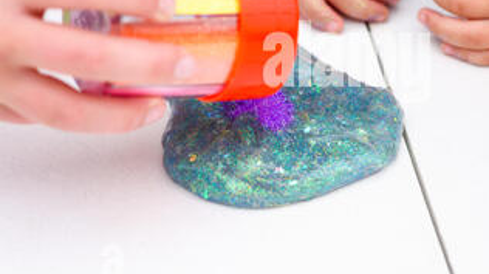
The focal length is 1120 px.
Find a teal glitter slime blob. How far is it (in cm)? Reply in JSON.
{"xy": [293, 152], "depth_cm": 49.6}
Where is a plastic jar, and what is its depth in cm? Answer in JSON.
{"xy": [209, 17], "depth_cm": 44.8}
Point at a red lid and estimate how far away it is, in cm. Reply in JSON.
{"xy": [259, 19], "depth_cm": 45.2}
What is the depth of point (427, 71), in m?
0.574
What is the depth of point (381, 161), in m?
0.501
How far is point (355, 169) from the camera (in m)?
0.495
